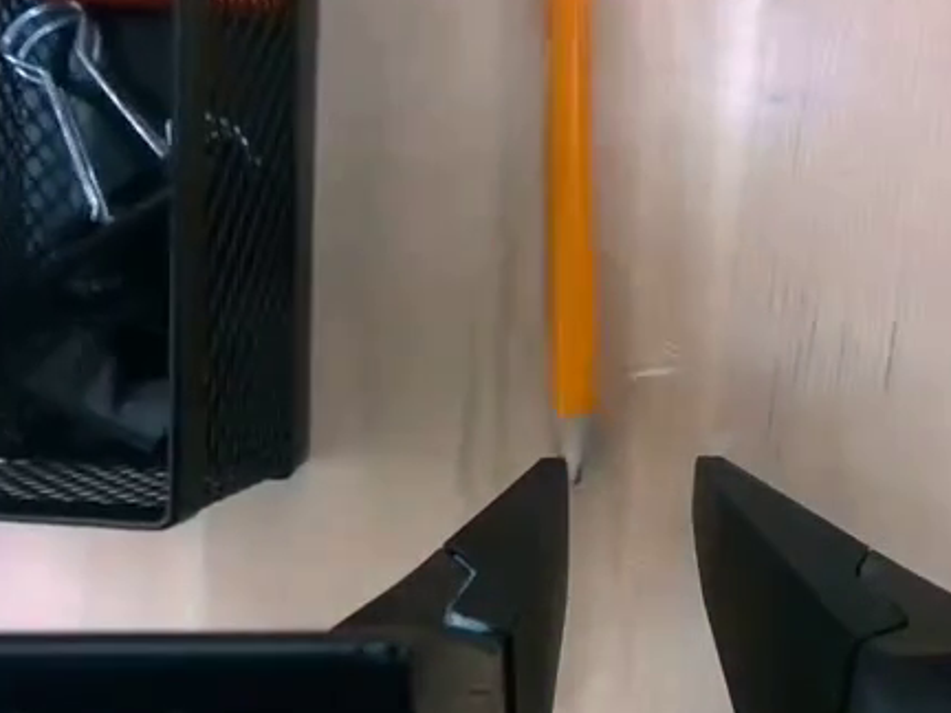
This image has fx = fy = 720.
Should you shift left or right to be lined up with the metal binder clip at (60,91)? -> Left.
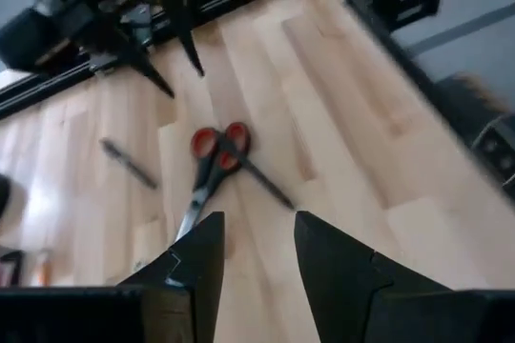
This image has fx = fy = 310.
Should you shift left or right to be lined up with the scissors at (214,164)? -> Left.
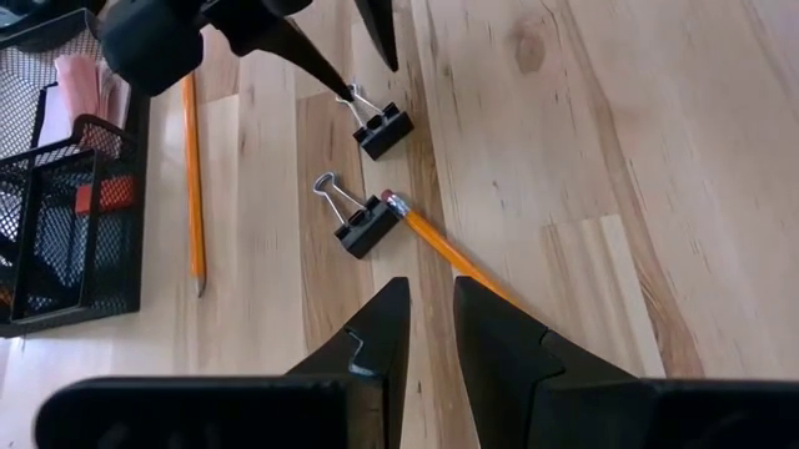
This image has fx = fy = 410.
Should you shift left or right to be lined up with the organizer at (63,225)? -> Left.
